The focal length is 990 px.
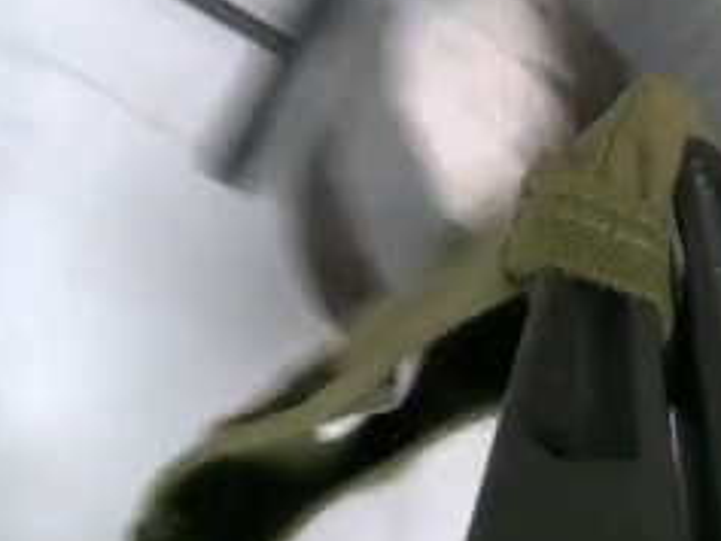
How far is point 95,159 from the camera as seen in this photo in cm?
85.7

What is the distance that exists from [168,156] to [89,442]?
0.239 metres

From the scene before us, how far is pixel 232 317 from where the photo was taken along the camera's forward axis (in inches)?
34.58

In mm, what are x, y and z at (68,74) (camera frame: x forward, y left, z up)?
(859, 234, 163)

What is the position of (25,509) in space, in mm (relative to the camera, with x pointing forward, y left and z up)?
(797, 237, -171)

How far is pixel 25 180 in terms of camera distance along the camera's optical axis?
0.835m

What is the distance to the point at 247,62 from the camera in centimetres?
91.6

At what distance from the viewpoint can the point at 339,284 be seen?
81.2cm

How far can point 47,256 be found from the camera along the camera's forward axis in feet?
2.727

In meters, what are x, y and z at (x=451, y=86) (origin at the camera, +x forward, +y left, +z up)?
(0.547, -0.051, 0.103)

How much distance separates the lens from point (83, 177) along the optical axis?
85.1 centimetres

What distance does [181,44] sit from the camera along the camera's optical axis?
89.9 centimetres

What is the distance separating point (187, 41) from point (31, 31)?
0.123 m

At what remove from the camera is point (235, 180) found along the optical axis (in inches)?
35.16
